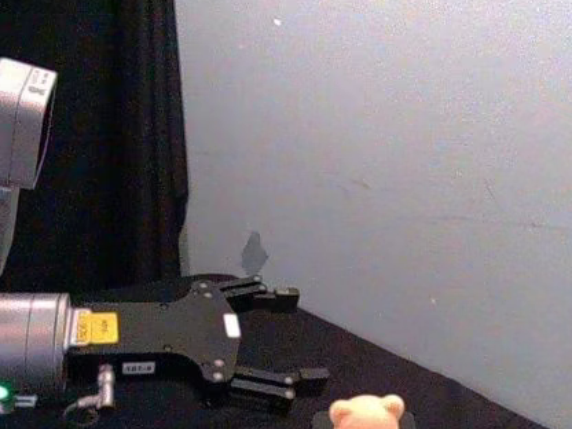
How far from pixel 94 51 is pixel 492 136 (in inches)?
26.58

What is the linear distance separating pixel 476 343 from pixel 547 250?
12.4 cm

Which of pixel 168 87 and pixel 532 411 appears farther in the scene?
pixel 168 87

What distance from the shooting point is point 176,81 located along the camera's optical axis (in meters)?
0.93

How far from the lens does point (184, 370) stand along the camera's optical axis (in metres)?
0.32

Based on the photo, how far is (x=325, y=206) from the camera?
2.238 ft

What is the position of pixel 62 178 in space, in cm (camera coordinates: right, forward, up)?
(-35.7, 91.4, 5.7)

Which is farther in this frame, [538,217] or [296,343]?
[296,343]

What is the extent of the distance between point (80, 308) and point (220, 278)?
0.53m

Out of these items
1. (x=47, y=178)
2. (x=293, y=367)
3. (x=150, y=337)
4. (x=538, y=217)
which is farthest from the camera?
(x=47, y=178)

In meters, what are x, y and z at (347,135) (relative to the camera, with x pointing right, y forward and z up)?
(0.073, 0.641, 0.092)

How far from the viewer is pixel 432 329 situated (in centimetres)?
56.2

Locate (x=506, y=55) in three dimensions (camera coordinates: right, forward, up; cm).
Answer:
(19.5, 47.1, 14.0)

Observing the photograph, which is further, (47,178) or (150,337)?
(47,178)

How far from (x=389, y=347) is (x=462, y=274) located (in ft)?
0.46

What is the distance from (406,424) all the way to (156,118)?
2.788 feet

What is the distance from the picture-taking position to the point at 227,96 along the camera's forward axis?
32.89 inches

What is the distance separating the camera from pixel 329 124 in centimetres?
66.3

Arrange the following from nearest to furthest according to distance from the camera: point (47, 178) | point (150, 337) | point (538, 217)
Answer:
1. point (150, 337)
2. point (538, 217)
3. point (47, 178)

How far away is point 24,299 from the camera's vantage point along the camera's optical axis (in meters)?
0.31

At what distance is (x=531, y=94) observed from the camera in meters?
0.46

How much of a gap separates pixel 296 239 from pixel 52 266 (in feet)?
1.45

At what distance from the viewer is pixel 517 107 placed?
46.6cm
